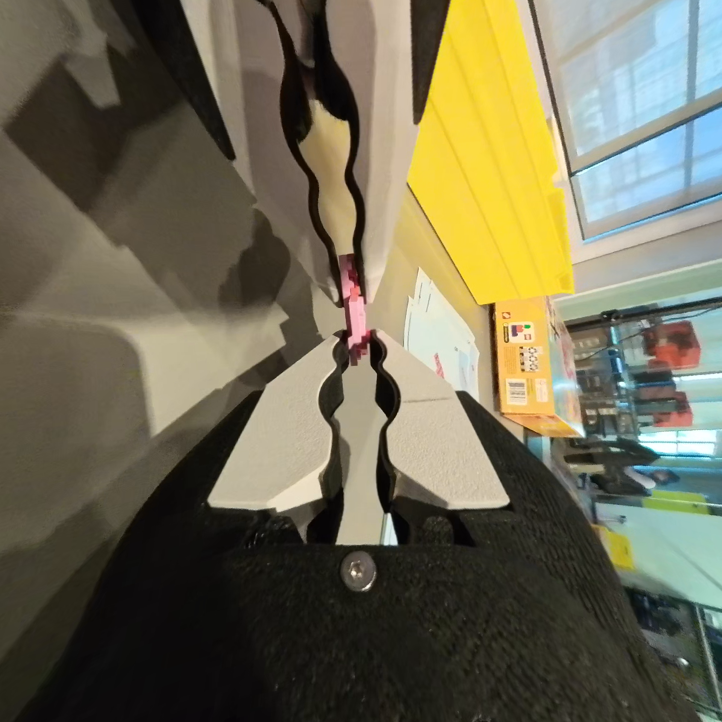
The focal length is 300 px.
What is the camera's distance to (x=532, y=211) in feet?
0.893

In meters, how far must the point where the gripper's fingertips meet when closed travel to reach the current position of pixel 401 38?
0.104

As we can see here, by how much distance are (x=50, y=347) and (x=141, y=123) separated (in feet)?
0.319

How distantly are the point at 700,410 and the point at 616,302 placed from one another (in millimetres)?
3403

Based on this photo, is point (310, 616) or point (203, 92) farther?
point (203, 92)

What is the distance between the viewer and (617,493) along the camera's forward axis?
4.493 meters

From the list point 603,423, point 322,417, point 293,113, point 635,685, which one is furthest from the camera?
point 603,423

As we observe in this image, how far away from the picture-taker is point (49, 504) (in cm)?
8.8

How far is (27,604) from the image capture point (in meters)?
0.082

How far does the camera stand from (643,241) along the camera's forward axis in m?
2.757

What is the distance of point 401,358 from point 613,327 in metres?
3.934

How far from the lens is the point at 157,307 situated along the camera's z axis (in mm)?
117

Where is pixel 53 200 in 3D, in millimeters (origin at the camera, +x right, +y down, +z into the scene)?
(-100, -52, 99)

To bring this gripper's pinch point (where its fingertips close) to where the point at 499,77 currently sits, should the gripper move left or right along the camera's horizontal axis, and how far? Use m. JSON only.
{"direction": "right", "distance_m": 0.094}

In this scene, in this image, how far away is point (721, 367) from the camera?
3.896m

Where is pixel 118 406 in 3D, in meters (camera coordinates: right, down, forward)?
(-0.083, 0.016, 0.104)

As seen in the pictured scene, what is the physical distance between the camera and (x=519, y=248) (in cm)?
30.5

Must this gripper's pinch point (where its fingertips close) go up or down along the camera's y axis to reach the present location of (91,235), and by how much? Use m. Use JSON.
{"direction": "up", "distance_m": 0.030}

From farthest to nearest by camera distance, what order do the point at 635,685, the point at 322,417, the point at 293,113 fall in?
the point at 293,113 > the point at 322,417 > the point at 635,685

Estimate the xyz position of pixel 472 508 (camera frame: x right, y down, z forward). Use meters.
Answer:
(0.023, 0.031, 0.064)

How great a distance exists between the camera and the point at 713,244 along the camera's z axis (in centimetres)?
241.6

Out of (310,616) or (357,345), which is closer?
(310,616)

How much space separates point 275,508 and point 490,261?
342 mm

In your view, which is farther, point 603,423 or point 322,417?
point 603,423

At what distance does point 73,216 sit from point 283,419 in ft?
0.332

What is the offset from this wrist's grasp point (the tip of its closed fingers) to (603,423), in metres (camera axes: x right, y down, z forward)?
(3.048, 0.795, 3.651)

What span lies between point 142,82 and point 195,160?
3.1cm
